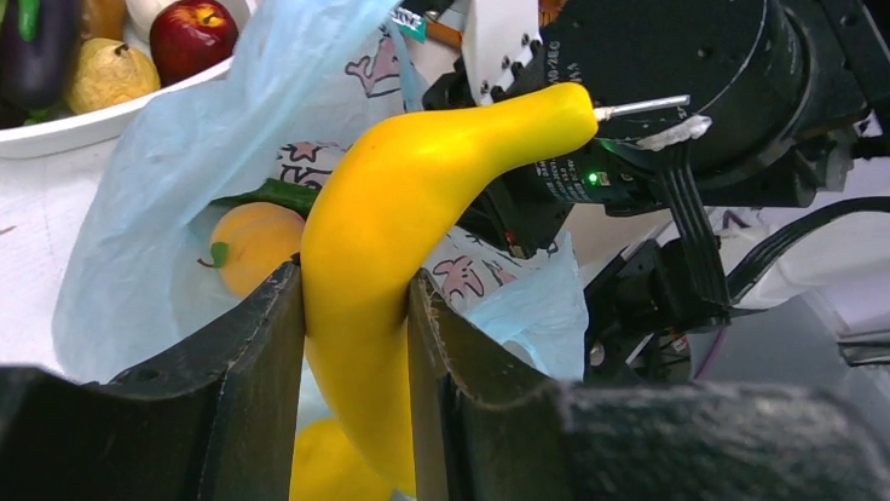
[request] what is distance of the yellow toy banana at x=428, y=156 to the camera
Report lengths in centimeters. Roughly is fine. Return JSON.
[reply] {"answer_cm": 12}
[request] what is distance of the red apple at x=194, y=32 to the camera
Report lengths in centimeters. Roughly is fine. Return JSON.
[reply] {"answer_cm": 43}
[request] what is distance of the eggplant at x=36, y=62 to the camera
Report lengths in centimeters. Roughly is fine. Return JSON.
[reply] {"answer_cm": 37}
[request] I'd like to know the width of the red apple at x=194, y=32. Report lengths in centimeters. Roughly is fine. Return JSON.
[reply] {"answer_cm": 7}
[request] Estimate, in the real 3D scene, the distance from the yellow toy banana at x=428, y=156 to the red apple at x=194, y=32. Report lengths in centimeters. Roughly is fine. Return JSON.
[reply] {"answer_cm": 37}
